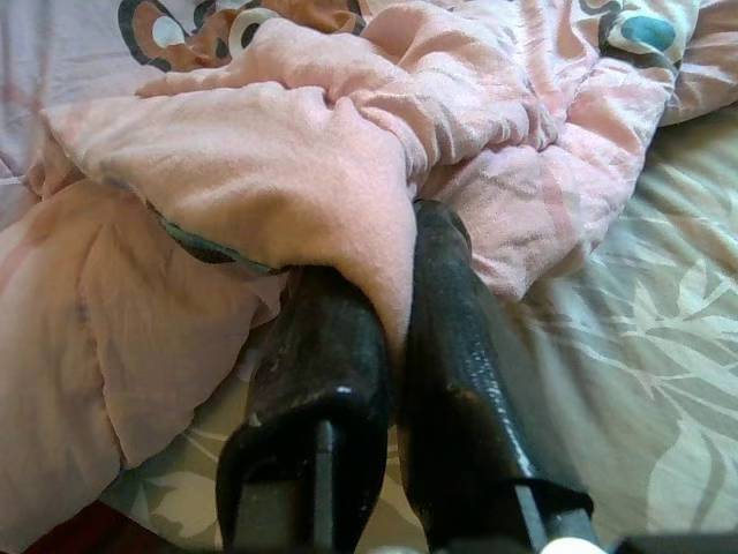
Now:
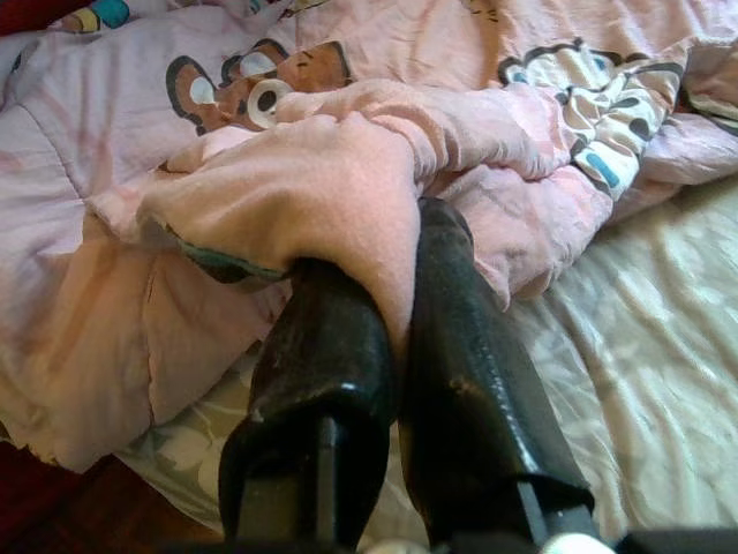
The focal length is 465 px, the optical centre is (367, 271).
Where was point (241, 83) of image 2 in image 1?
[217, 17]
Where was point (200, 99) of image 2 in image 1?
[166, 42]
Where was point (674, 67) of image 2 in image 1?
out of view
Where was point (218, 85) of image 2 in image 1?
[190, 32]
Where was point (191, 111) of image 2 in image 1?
[156, 56]
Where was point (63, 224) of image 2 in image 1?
out of view
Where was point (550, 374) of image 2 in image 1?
[711, 328]
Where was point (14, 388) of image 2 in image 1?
out of view
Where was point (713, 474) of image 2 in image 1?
out of view
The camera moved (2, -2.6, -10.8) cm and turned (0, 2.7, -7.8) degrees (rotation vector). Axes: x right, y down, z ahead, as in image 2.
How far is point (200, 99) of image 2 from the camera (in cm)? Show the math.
Match in image 1: (166, 42)
Lens distortion: small
Corrected for the turn = (166, 42) rotated by (0, -2.7, 7.8) degrees = (173, 10)
Disparity in y = 10 - 99 = -89 px
Pixels from centre = 10 - 271 = -261 px
Depth = (focal length · move down - pixels from centre · move ahead) / disparity = (465 · (-2.6) - (-261) · (-10.8)) / (-89) = (-1209 - 2818.8) / (-89) = -4027.8 / (-89) = 45.3 cm
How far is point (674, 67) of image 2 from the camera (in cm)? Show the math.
Match in image 1: out of view, so can't triangulate
Depth by eye ≈ 41.1 cm
